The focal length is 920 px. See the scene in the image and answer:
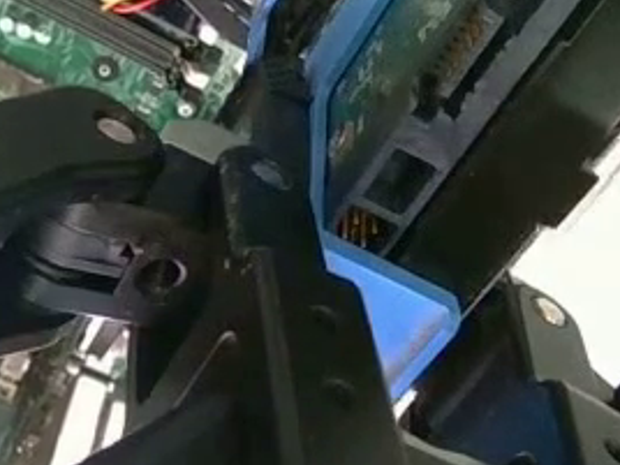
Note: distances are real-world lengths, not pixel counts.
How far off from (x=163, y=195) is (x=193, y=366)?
22 mm

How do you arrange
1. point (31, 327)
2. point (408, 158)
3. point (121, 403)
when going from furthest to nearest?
point (121, 403) → point (408, 158) → point (31, 327)

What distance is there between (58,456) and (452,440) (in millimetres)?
365

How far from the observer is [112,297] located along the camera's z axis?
104 millimetres

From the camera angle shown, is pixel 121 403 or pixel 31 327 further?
pixel 121 403

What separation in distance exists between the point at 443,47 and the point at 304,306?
0.140 feet

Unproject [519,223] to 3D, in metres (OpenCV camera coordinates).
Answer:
(0.027, -0.001, 0.120)

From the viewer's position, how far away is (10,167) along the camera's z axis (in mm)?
92

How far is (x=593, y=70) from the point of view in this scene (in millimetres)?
107

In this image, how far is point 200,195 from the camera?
0.371 feet

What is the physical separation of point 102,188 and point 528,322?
0.057 m

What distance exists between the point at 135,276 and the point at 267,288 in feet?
0.069

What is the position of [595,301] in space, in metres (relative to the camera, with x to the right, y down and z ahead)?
(0.150, 0.036, 0.485)

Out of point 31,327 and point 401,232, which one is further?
point 401,232

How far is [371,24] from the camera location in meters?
0.141

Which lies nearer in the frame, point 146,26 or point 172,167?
point 172,167

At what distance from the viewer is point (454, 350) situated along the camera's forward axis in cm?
12.7

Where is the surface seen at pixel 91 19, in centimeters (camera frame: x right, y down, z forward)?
(-9.1, -8.9, 38.0)

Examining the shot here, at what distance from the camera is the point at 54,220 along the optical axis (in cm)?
9.8

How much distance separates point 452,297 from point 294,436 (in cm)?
5.4

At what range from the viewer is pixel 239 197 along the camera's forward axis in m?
0.108

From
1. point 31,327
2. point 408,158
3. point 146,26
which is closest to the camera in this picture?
point 31,327

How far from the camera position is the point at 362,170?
125 millimetres
